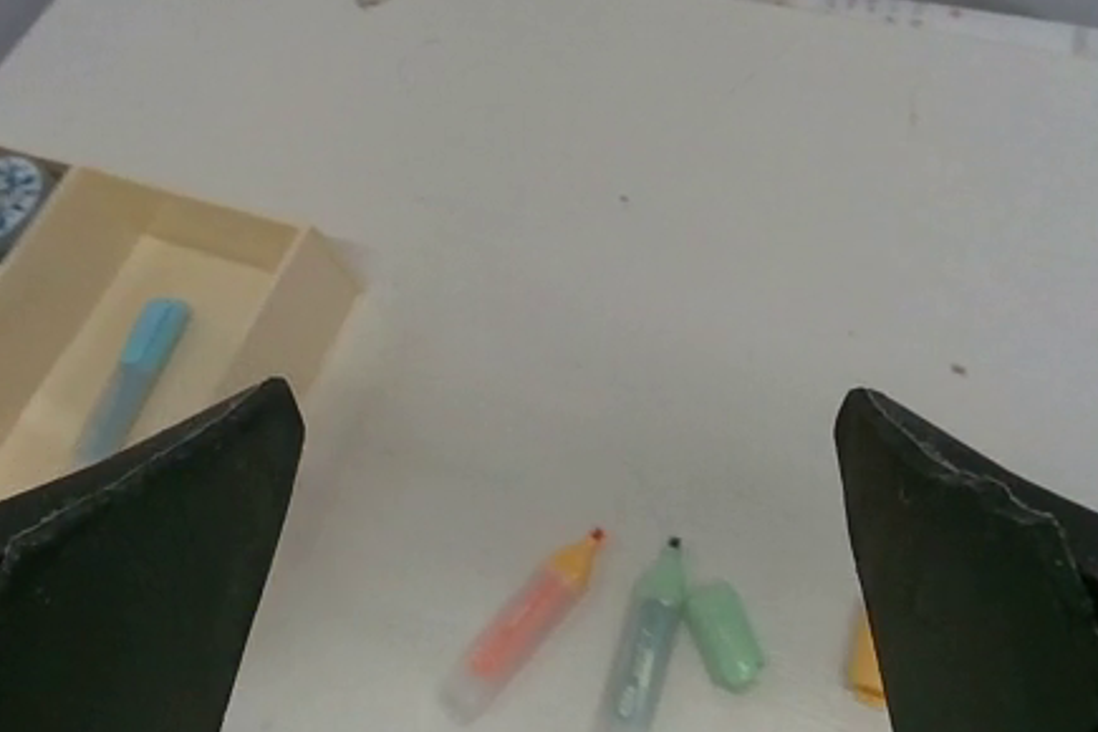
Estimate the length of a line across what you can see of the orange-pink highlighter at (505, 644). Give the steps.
Actual size ~ 10.7 cm
Edges: (449, 709), (604, 532)
Size in the image = sqrt((604 - 449)**2 + (709 - 532)**2) = 235 px
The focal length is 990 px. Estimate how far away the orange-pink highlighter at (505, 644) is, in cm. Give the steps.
Distance = focal length * actual size / size in the image = 990 * 10.7 / 235 = 45.1 cm
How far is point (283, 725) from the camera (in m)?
0.462
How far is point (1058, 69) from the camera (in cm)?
57.0
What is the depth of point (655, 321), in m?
0.533
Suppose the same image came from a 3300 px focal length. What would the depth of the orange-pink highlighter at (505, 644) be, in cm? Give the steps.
Distance = focal length * actual size / size in the image = 3300 * 10.7 / 235 = 150.3 cm
